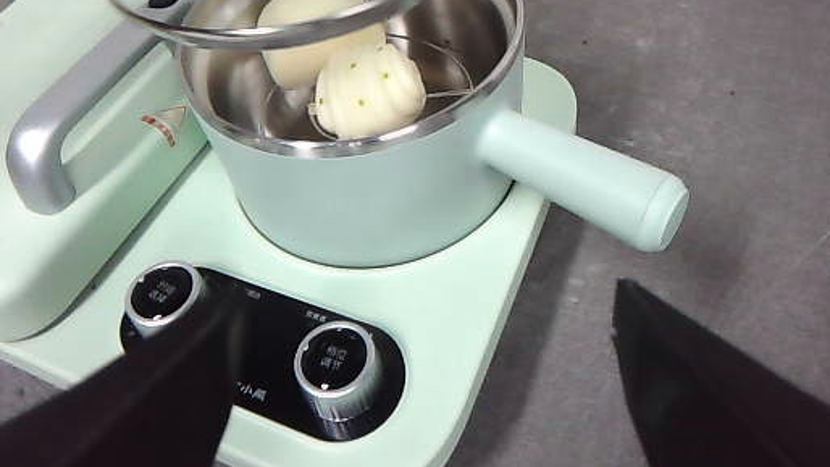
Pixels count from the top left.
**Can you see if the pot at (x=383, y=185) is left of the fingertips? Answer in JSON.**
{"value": true}

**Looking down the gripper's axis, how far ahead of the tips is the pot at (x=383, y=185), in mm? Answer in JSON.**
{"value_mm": 167}

